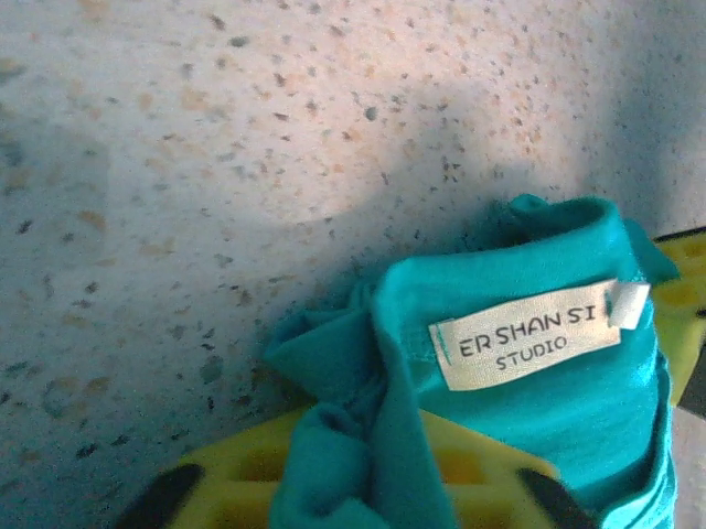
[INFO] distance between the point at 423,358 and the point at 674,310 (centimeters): 9.6
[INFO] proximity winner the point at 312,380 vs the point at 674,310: point at 312,380
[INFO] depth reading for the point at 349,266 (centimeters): 9.7
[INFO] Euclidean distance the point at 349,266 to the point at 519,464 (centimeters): 5.1
